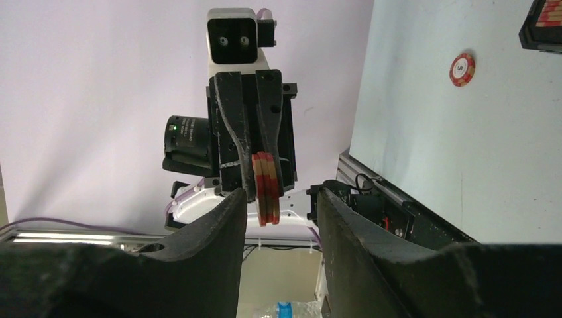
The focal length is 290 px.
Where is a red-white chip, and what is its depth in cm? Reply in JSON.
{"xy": [463, 66], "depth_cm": 38.3}
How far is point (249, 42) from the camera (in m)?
0.25
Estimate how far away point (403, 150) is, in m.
0.52
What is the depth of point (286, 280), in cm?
96.8
